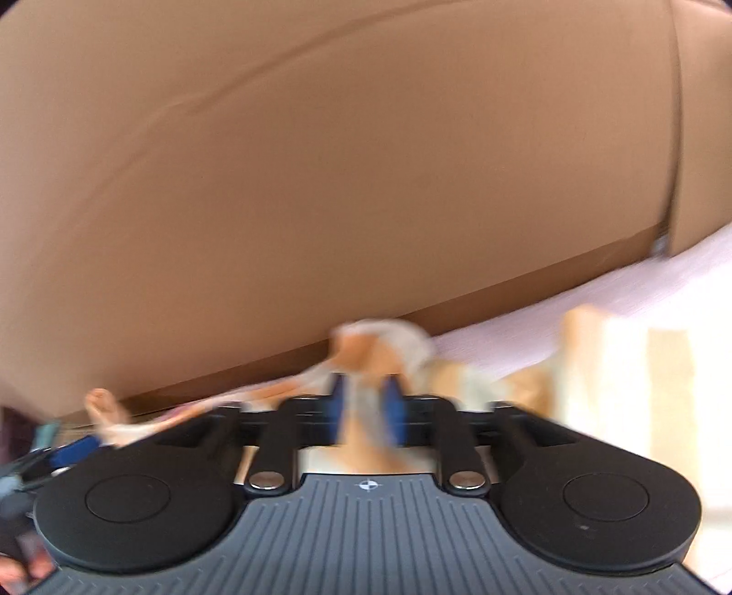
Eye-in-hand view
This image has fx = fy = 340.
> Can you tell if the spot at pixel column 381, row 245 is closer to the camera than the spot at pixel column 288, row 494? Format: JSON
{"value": false}
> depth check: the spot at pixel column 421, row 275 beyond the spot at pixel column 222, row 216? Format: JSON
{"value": true}
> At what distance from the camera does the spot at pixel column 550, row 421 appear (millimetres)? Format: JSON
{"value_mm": 75}
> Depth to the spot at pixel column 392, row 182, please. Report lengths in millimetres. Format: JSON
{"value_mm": 158}
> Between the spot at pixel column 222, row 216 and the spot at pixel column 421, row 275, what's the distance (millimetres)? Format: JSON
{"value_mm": 116}
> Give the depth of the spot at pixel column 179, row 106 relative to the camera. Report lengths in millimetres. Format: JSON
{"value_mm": 116}
